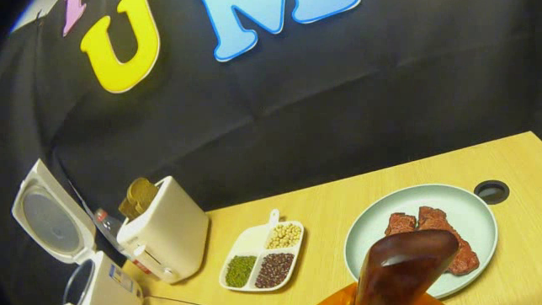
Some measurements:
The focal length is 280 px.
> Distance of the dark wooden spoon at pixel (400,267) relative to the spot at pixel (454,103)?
Approximately 541 mm.
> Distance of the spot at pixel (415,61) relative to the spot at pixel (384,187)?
Approximately 296 mm.
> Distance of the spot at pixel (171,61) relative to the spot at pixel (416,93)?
Approximately 596 mm.
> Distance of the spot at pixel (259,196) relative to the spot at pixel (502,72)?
Approximately 691 mm.
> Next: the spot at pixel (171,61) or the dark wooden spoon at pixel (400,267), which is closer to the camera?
That would be the dark wooden spoon at pixel (400,267).
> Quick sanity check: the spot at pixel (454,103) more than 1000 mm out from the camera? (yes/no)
no
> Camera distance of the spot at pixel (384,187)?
That's 440 mm.
